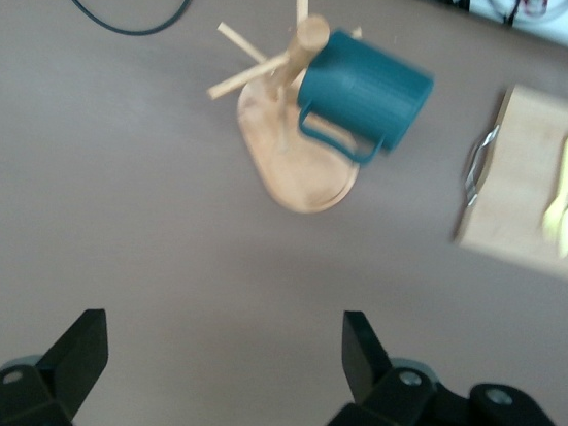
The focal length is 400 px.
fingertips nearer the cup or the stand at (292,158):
the cup
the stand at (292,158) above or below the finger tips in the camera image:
above
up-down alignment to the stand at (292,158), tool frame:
up 6.1 cm
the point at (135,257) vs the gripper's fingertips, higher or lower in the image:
higher
